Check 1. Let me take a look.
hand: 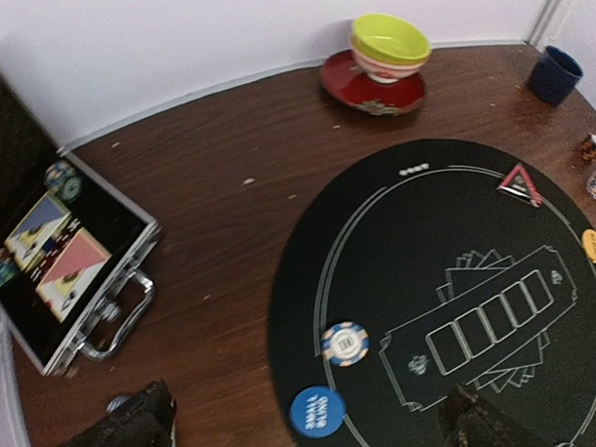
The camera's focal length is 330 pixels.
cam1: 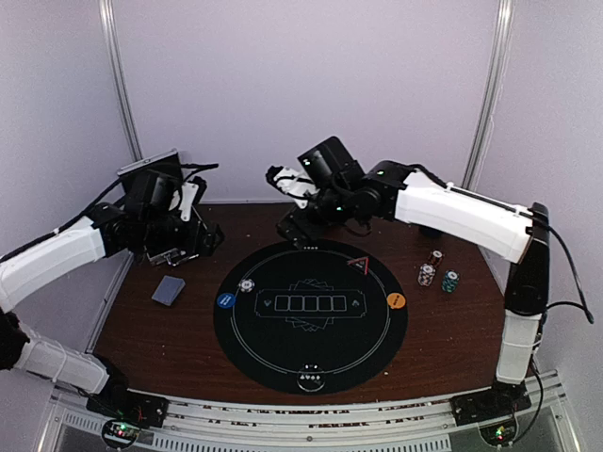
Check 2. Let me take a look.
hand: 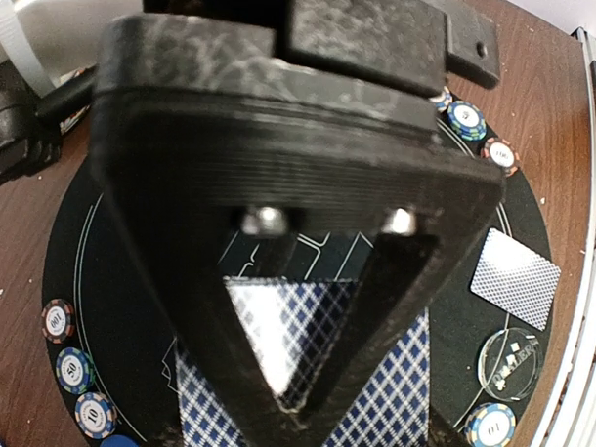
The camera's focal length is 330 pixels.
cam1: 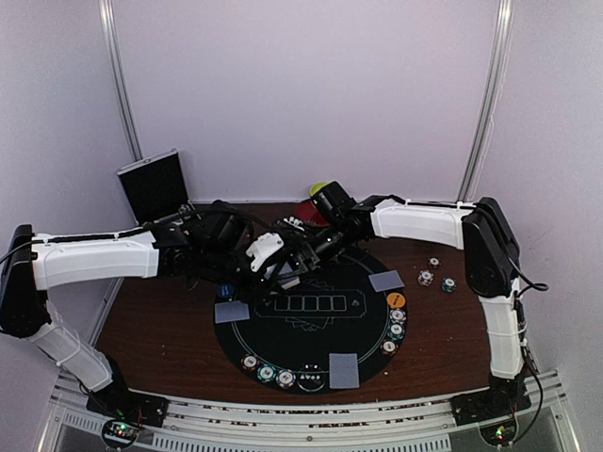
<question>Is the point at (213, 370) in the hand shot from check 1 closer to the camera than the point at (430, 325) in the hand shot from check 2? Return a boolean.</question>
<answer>False</answer>
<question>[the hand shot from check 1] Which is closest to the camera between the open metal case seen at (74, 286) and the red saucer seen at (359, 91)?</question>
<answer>open metal case</answer>
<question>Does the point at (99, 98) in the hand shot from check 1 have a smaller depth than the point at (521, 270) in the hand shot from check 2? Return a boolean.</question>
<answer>False</answer>
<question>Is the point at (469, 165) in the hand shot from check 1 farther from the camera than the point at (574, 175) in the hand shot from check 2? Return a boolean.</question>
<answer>True</answer>
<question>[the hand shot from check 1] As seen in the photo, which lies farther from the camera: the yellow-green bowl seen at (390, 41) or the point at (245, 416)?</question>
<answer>yellow-green bowl seen at (390, 41)</answer>
